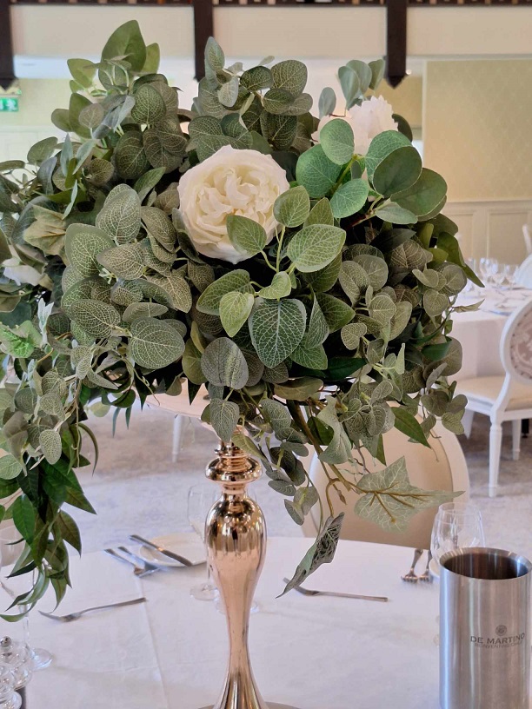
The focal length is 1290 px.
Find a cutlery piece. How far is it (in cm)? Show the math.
Location: (335, 593)
Endpoints: (284, 582), (387, 600)
Span in pixels = √((387 − 284)² + (600 − 582)²) = 105 px
Actual span ≈ 17.3 cm
Distance = focal length × actual span ÷ span in pixels = 1290 × 17.3 ÷ 105 = 212.5 cm
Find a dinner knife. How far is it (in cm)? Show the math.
Location: (162, 550)
Endpoints: (129, 534), (192, 565)
Span in pixels = √((192 − 129)² + (565 − 534)²) = 70 px
Actual span ≈ 12.2 cm
Distance = focal length × actual span ÷ span in pixels = 1290 × 12.2 ÷ 70 = 224.8 cm
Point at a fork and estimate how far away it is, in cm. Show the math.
Location: (89, 610)
Endpoints: (41, 614), (145, 599)
Span in pixels = √((145 − 41)² + (614 − 599)²) = 105 px
Actual span ≈ 17.0 cm
Distance = focal length × actual span ÷ span in pixels = 1290 × 17.0 ÷ 105 = 208.9 cm
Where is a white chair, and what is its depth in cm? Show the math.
Location: (421, 474)
Endpoints: (304, 532), (462, 457)
Span in pixels = √((462 − 304)² + (532 − 457)²) = 175 px
Actual span ≈ 35.8 cm
Distance = focal length × actual span ÷ span in pixels = 1290 × 35.8 ÷ 175 = 263.9 cm
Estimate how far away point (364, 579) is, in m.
2.19
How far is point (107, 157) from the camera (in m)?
1.56
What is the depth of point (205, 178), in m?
1.44
